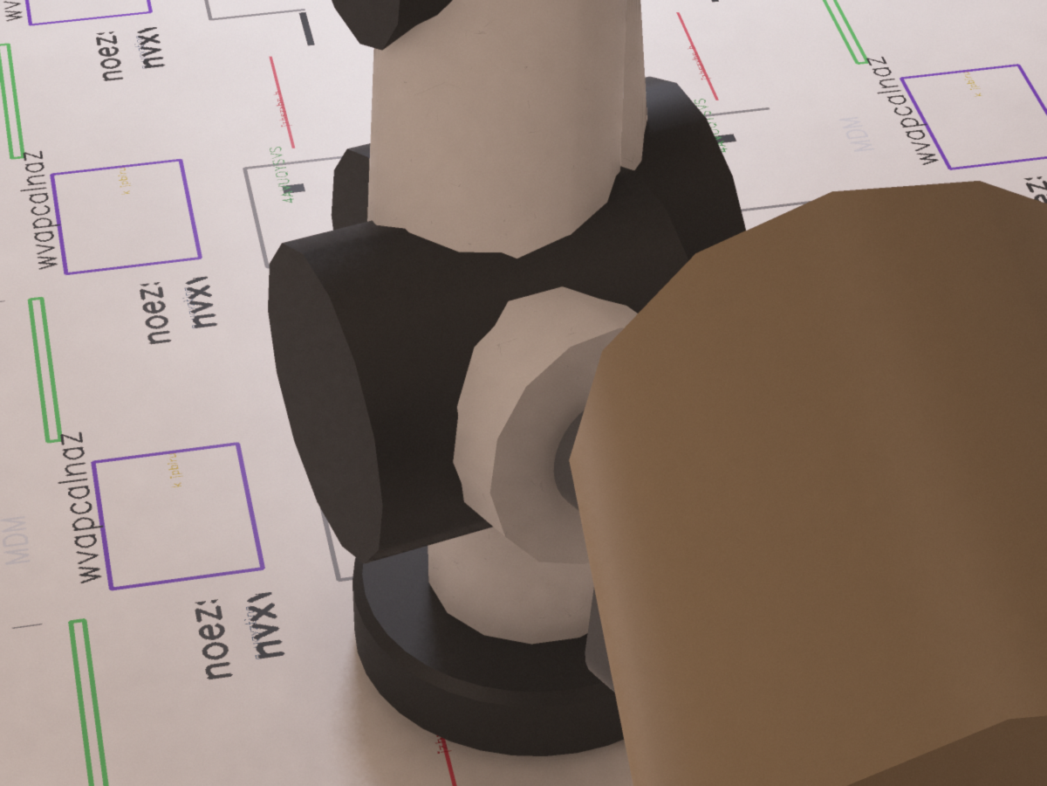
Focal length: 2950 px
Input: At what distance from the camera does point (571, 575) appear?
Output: 111.3cm.
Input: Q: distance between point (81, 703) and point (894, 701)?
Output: 78.9cm.
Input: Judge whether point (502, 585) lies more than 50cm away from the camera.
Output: Yes.
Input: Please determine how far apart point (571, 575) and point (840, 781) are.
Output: 71.7cm.
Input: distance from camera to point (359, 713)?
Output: 115.2cm.
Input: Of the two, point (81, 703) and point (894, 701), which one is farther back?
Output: Point (81, 703).
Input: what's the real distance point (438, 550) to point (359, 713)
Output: 7.4cm.
